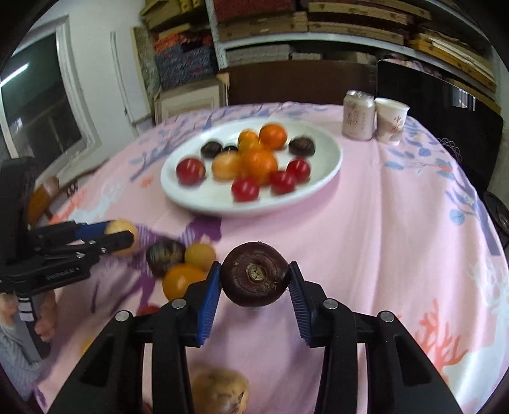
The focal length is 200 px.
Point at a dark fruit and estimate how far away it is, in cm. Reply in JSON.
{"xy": [255, 276], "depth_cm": 10.7}
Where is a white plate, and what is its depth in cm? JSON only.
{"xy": [211, 197], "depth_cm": 23.6}
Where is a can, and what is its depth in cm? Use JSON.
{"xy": [358, 104], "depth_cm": 27.2}
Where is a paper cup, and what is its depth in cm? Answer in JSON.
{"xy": [391, 112], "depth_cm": 25.3}
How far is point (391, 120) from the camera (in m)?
0.263
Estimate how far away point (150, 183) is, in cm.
30.1
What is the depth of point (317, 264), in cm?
16.3
